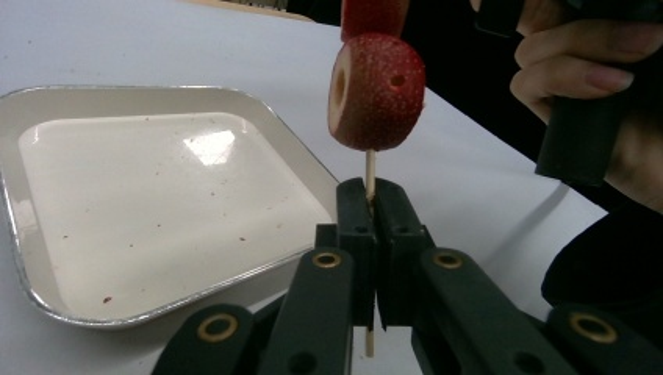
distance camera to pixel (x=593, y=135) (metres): 0.132
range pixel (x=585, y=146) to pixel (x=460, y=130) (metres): 0.301
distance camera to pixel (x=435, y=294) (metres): 0.062
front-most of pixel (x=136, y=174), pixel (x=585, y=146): pixel (x=585, y=146)
